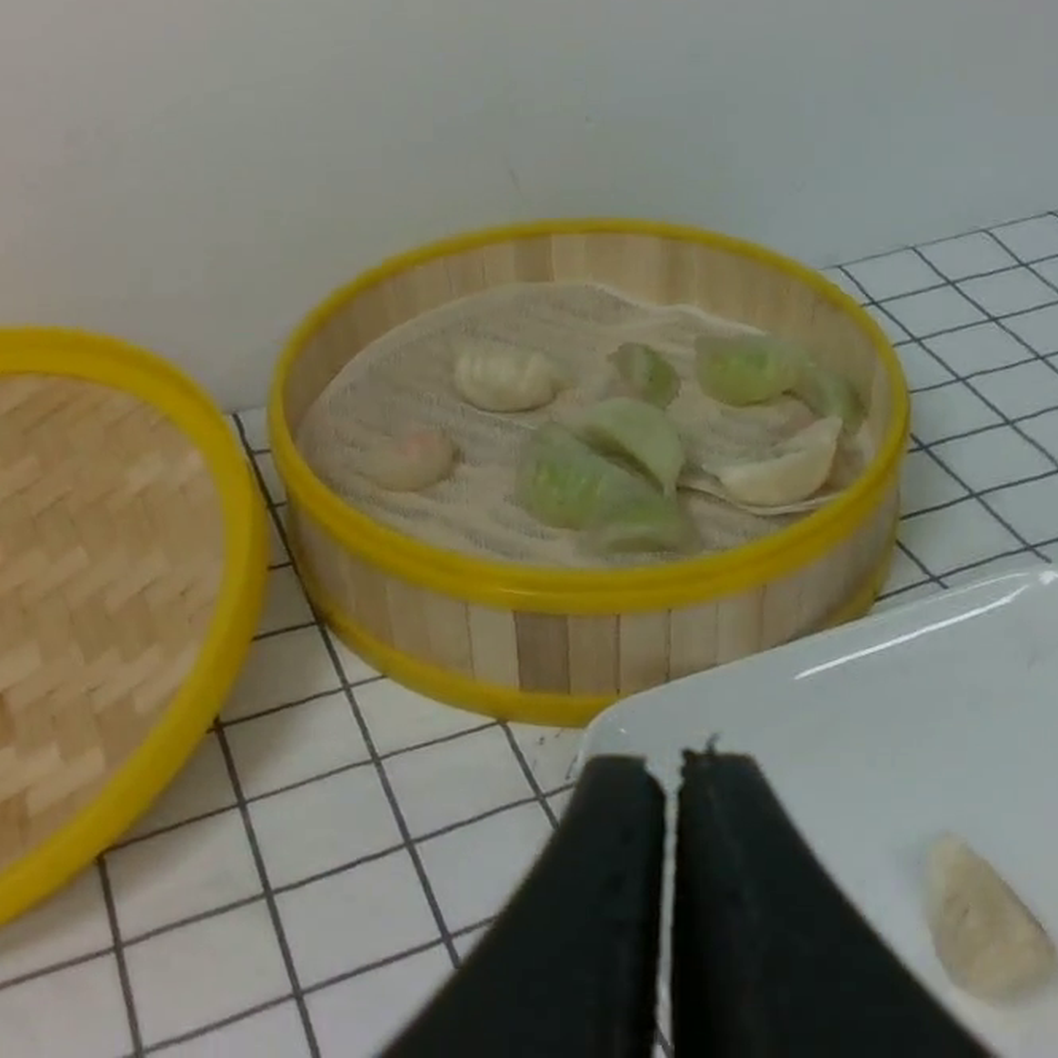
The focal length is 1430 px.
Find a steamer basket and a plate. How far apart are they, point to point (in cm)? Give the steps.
Steamer basket: at (519, 641), depth ≈ 50.1 cm
Plate: at (1007, 718), depth ≈ 52.3 cm
Difference in the image plane ≈ 17.8 cm
Depth difference = 52.3 - 50.1 = 2.2 cm
Distance = sqrt(difference in the image plane^2 + depth difference^2) = sqrt(17.8^2 + 2.2^2) = 17.9 cm
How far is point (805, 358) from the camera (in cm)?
63.1
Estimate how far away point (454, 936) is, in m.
0.456
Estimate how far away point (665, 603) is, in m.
0.490
